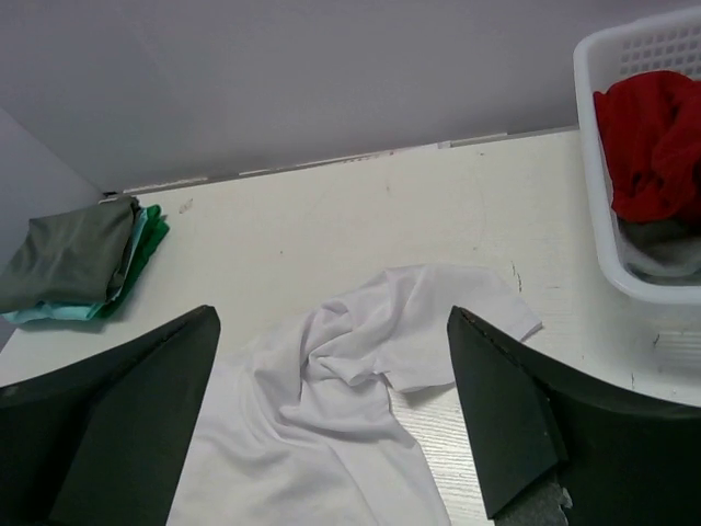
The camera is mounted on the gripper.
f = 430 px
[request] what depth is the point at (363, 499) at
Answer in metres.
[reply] Close to 0.381 metres.
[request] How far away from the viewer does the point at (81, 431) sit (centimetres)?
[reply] About 7.4 centimetres from the camera.
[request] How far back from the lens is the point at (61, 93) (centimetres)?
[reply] 72.6 centimetres.
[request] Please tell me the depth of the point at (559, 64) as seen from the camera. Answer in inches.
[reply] 20.3 inches, roughly.
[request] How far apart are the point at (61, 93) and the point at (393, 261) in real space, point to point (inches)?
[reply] About 25.7 inches.
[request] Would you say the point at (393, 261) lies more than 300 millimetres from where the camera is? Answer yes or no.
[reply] Yes.
